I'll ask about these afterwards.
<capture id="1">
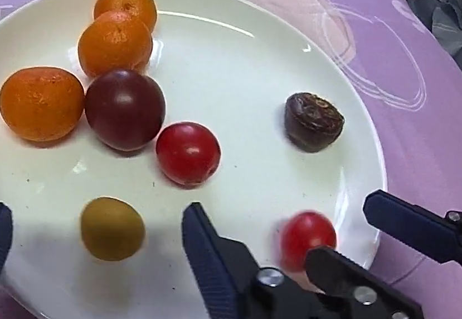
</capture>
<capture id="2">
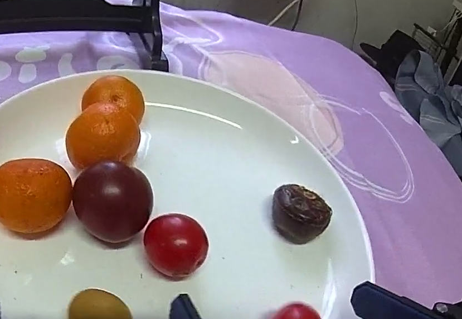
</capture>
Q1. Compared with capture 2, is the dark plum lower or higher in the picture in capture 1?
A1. Higher

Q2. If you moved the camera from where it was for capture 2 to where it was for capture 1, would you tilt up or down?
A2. Down

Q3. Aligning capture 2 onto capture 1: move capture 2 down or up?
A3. Up

